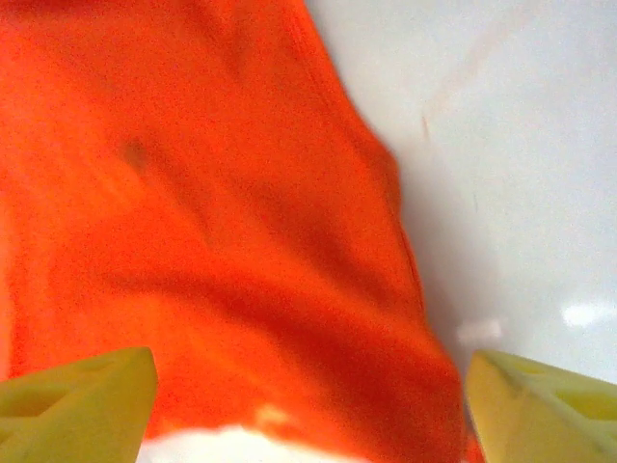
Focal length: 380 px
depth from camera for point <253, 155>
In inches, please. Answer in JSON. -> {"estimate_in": 8.8}
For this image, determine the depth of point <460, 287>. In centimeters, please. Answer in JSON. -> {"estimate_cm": 20.0}
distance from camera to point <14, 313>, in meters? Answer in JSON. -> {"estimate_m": 0.341}
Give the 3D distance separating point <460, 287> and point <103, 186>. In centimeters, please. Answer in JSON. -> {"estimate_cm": 24.6}
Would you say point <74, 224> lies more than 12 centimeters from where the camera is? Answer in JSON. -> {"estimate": true}
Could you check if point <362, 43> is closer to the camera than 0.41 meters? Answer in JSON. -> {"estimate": true}
